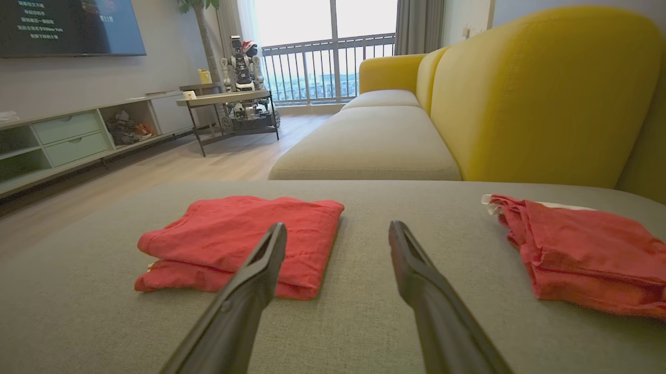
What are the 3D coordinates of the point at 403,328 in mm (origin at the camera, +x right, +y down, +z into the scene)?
(63, 107, 228)

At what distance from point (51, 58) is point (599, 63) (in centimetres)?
305.0

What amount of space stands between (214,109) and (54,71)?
1347 millimetres

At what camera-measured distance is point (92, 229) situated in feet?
1.425

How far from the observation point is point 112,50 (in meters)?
2.153

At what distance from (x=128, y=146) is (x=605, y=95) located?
2738 millimetres

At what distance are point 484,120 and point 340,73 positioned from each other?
11.998 feet

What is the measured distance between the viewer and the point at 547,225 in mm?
230

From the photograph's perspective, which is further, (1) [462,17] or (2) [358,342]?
(1) [462,17]

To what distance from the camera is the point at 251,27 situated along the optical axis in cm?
364.5

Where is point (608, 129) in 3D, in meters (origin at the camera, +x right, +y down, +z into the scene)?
(0.563, -0.162, 0.498)

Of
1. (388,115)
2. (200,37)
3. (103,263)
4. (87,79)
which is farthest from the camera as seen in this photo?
(200,37)

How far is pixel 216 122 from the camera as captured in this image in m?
3.135

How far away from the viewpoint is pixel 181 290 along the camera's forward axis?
28.8 cm

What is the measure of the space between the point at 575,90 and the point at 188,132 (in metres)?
3.451

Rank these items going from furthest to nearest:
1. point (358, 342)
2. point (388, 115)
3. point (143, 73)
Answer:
1. point (143, 73)
2. point (388, 115)
3. point (358, 342)

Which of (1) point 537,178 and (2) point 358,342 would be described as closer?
(2) point 358,342

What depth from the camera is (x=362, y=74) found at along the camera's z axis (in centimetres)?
278.7

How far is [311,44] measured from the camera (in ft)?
12.129

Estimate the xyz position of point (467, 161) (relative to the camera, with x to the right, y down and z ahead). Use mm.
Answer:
(360, -126, 686)

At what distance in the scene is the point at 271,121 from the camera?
9.651ft

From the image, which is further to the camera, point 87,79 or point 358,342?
point 87,79

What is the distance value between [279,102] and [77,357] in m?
4.361
